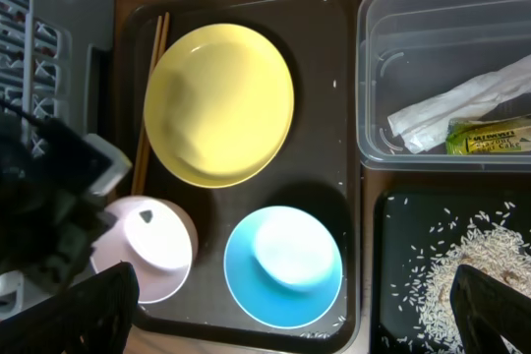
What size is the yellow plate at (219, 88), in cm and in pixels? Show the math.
True size: about 18.9 cm
Edges: (204, 186), (233, 25)
Size in the image = sqrt((233 - 204)^2 + (186 - 25)^2) = 164 px
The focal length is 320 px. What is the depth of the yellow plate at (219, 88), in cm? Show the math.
Depth = focal length * true size / size in the image = 320 * 18.9 / 164 = 36.9 cm
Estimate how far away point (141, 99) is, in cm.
40.7
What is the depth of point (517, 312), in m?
0.068
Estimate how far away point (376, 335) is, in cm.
33.2
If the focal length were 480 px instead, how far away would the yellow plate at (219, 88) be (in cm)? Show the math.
Depth = focal length * true size / size in the image = 480 * 18.9 / 164 = 55.3 cm
